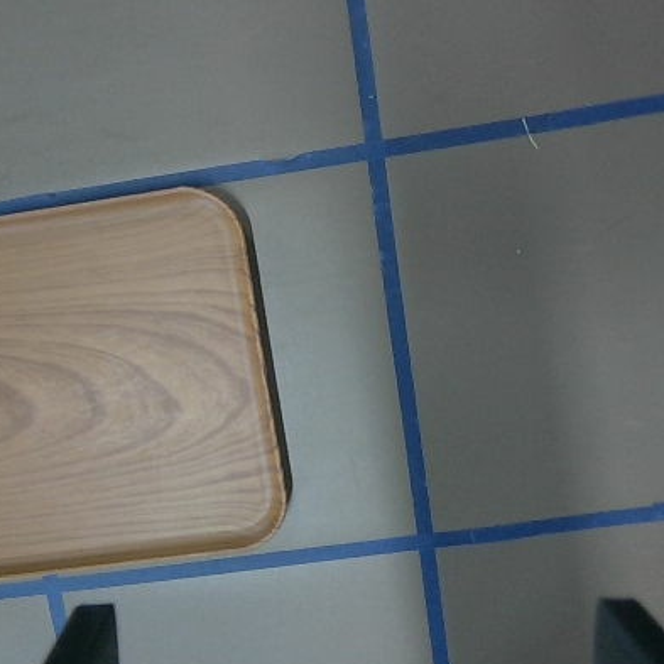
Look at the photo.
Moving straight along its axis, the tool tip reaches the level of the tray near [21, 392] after 32.3 centimeters.
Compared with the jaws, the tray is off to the left.
